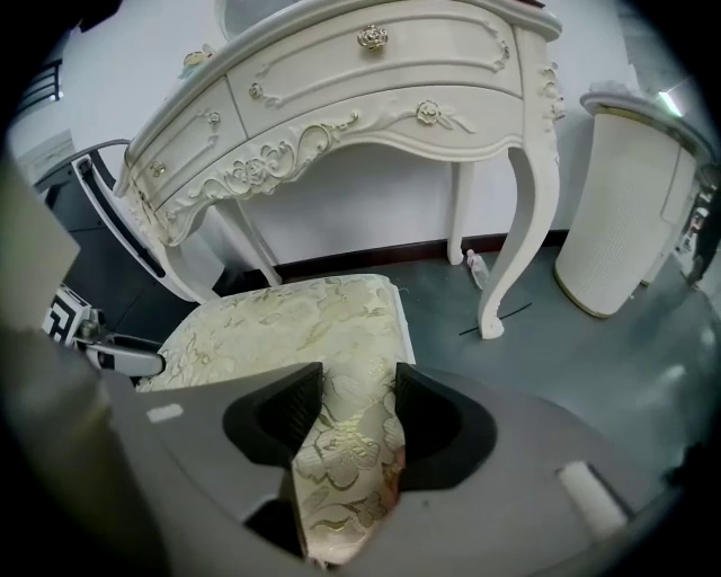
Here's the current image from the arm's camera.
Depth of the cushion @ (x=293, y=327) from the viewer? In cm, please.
The distance between the lens and the cushion @ (x=293, y=327) is 12.8 cm.
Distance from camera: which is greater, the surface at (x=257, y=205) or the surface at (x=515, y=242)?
In terms of distance to the camera, between the surface at (x=257, y=205) and the surface at (x=515, y=242) the larger belongs to the surface at (x=257, y=205).
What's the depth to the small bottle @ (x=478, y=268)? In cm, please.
Judging by eye, the small bottle @ (x=478, y=268) is 66.6 cm from the camera.
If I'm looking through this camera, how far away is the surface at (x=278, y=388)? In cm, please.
Seen from the camera, the surface at (x=278, y=388) lies at a depth of 5.7 cm.
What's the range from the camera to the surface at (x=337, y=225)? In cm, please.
The surface at (x=337, y=225) lies at roughly 72.9 cm from the camera.
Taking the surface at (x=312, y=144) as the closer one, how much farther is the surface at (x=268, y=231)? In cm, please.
The distance from the camera to the surface at (x=268, y=231) exceeds that to the surface at (x=312, y=144) by 56.2 cm.
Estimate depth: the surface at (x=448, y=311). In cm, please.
The depth of the surface at (x=448, y=311) is 59.1 cm.
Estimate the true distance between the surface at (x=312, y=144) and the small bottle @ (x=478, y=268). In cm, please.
The estimated distance from the small bottle @ (x=478, y=268) to the surface at (x=312, y=144) is 76.0 cm.
